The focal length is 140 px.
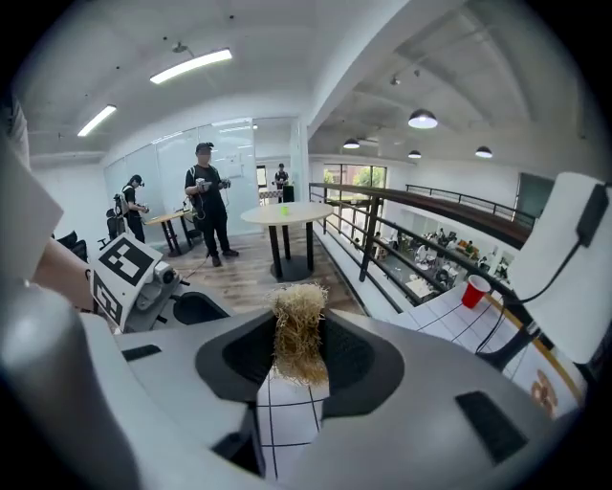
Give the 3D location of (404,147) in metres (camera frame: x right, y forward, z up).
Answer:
(4.109, 4.601, 3.811)

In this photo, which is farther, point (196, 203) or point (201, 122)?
point (201, 122)

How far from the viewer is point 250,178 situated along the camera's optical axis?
272.2 centimetres

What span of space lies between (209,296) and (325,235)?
8.129 ft

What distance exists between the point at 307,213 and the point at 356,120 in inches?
200.73

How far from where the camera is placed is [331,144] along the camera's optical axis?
15.754 ft

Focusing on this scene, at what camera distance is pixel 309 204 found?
1785 millimetres

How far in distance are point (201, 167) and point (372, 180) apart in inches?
279.97

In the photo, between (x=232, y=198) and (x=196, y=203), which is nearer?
(x=196, y=203)

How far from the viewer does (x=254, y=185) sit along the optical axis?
2.799 meters

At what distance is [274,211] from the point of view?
1.485 metres

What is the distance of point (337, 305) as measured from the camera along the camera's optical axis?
1256mm

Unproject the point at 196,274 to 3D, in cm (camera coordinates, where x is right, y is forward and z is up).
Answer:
(-152.3, 175.6, -47.3)

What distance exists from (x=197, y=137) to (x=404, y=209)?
9044 mm

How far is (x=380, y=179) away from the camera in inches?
255.27

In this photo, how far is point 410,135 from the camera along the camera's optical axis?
435.9 centimetres

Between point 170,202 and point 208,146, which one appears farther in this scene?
point 170,202

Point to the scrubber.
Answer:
[297,310]
